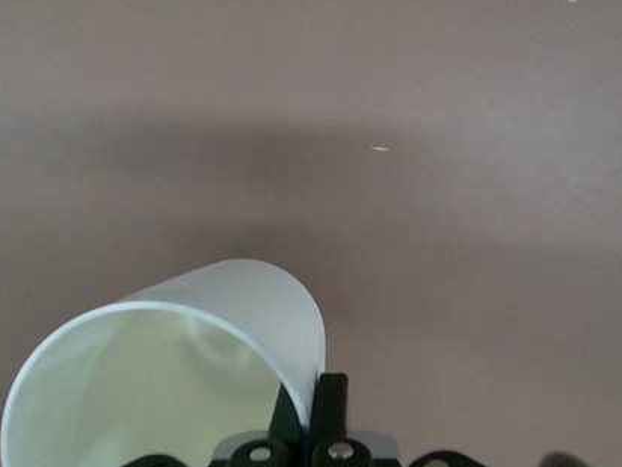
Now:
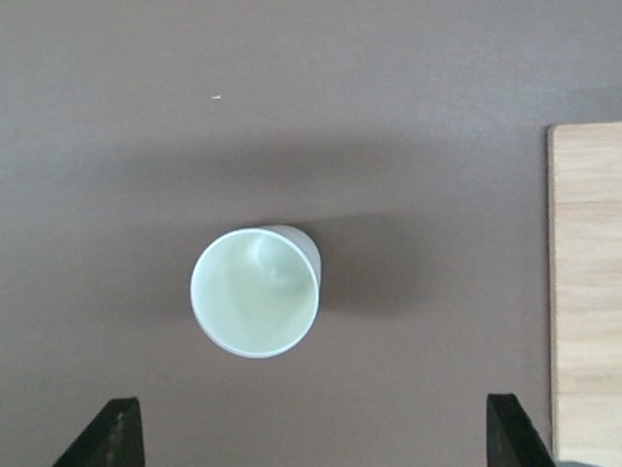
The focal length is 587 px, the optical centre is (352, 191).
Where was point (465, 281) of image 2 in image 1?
out of view
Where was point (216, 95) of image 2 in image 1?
[373, 150]
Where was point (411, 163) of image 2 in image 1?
[620, 272]
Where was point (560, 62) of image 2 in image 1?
out of view
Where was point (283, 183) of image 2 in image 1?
[446, 275]
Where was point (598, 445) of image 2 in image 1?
out of view
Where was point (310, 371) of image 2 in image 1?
out of view
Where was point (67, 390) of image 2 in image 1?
out of view
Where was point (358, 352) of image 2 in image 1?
out of view
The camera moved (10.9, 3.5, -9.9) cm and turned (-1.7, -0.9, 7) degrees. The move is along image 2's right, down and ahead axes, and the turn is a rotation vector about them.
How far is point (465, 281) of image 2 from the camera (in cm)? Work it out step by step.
In image 1: out of view, so can't triangulate
Depth ~ 40.7 cm
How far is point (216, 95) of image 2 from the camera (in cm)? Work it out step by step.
In image 1: (373, 150)
Lens distortion: small
Without the rotation = (373, 150) rotated by (1.7, 0.9, -7) degrees = (376, 130)
Disparity in x = 376 - 216 = 160 px
Pixels from centre = 376 - 352 = 24 px
Depth = (focal length * move right - pixels from centre * move ahead) / disparity = (587 * 10.9 - 24 * (-9.9)) / 160 = (6398.3 - (-237.6)) / 160 = 6635.9 / 160 = 41.5 cm
